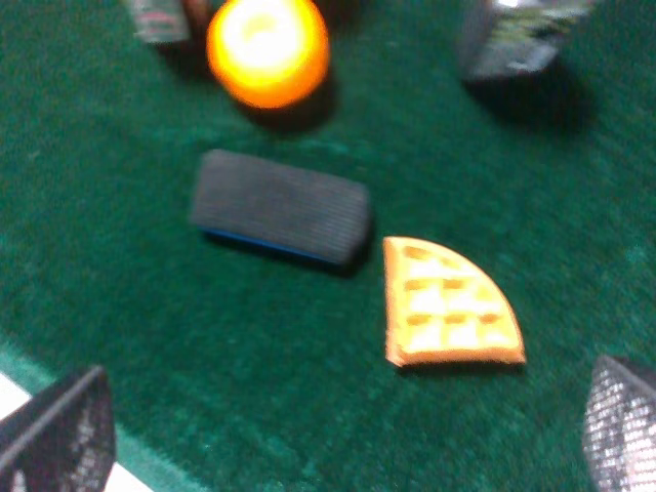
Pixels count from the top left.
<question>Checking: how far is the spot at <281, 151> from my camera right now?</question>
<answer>approximately 0.449 metres</answer>
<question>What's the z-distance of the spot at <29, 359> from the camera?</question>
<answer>approximately 0.421 metres</answer>
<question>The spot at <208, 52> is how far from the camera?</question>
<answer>approximately 0.460 metres</answer>
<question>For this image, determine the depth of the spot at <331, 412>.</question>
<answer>approximately 0.419 metres</answer>
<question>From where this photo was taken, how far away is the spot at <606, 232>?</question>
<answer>approximately 0.444 metres</answer>
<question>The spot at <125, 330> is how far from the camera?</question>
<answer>approximately 0.426 metres</answer>
